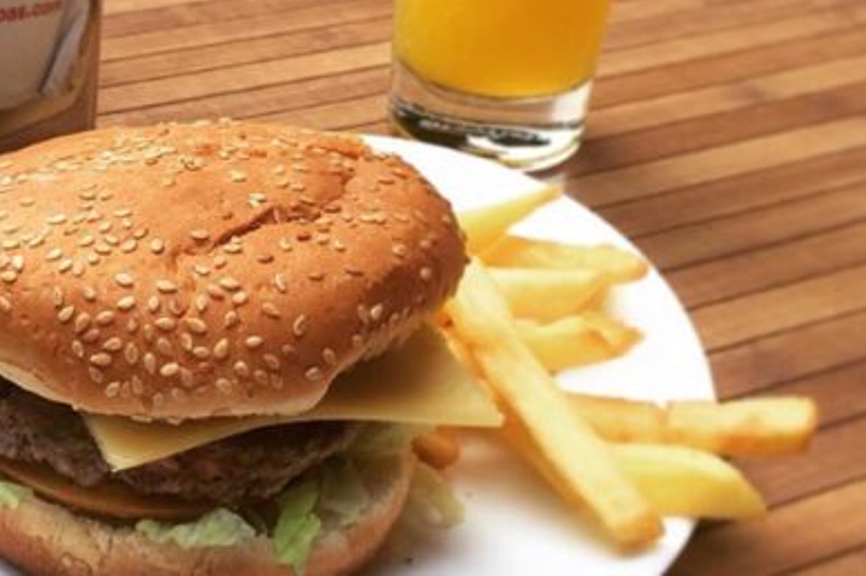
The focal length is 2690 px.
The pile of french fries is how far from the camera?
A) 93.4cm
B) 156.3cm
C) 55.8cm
C) 55.8cm

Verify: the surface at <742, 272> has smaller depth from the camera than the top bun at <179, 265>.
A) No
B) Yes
A) No

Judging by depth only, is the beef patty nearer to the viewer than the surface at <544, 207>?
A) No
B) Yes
B) Yes

